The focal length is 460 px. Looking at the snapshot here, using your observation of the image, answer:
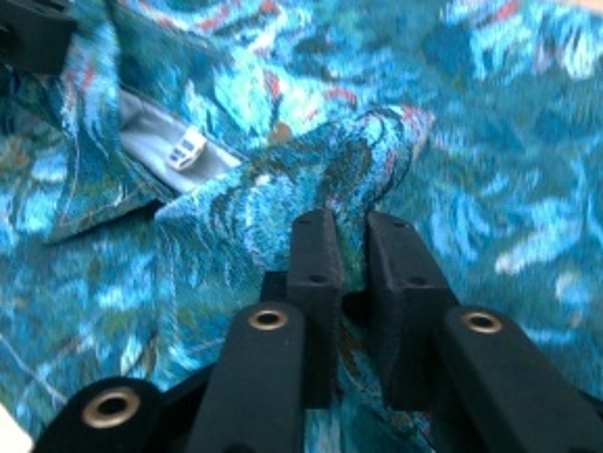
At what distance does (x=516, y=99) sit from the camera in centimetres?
16.5

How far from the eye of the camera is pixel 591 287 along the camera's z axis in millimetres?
124

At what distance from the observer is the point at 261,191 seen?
3.92 inches

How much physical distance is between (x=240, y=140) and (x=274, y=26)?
0.10m

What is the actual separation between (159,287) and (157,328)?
11mm

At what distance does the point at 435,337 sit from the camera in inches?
2.84

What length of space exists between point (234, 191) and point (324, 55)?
0.383 feet

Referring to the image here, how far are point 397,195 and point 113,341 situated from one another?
0.307 ft

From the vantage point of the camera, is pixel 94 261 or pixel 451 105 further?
pixel 451 105

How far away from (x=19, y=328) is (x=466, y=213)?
0.13m

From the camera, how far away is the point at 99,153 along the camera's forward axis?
15.5cm

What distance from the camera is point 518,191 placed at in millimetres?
146

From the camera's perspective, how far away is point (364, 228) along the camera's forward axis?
10.2 centimetres

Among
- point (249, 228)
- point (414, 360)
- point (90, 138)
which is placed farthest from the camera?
point (90, 138)

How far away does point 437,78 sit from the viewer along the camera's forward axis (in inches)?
6.91

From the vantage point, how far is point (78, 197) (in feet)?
0.51

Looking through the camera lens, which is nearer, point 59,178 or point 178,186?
point 178,186

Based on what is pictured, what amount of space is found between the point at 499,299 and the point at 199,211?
85 mm

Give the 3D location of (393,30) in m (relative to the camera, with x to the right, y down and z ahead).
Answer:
(0.040, -0.086, 0.196)

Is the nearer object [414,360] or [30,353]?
[414,360]

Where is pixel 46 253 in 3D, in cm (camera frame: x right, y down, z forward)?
(-8.3, 0.9, 14.8)

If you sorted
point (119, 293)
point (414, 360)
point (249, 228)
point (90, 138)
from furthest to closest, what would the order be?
point (90, 138) > point (119, 293) > point (249, 228) > point (414, 360)

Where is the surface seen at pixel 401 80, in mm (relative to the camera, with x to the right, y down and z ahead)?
(40, -58, 177)
